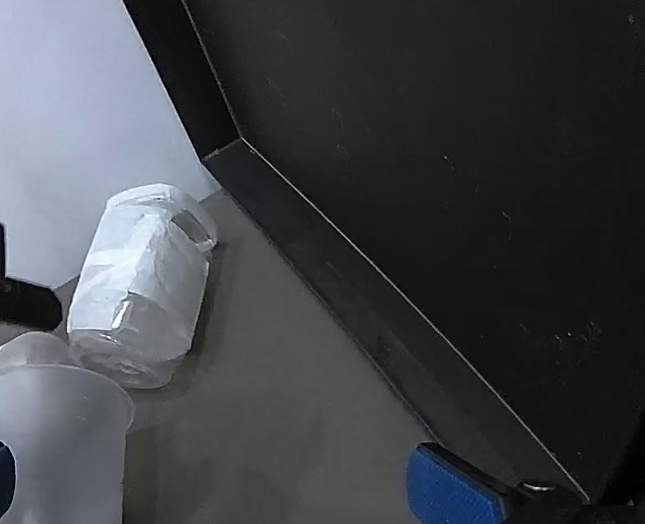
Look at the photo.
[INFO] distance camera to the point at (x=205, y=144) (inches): 17
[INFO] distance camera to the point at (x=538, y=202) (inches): 7
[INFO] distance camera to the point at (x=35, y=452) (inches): 9
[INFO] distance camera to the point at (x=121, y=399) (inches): 11
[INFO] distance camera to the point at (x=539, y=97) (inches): 6
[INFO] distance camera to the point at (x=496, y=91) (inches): 6
